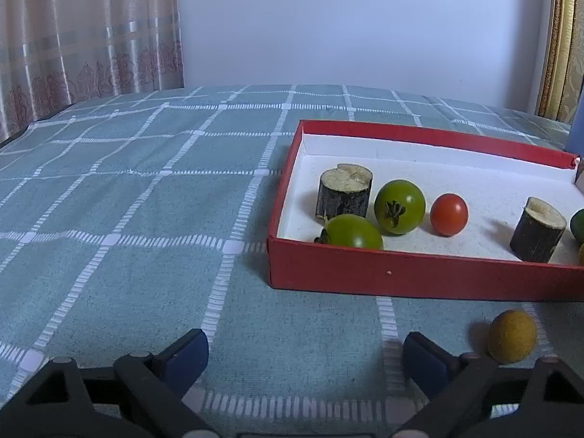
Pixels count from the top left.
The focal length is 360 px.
Loading items starting from the right side of the image, is the yellow-brown round fruit at (512, 335) loaded before or after the green fruit at (400, 202)?
Before

From the viewpoint of someone standing in front of the camera but facing toward the lens, on which side, right or left, does the green fruit at (400, 202) sit relative to the yellow-brown round fruit at (512, 335)?
Right

If the wrist turned the camera toward the red tomato at (448, 211), would it be turning right or left?
Right

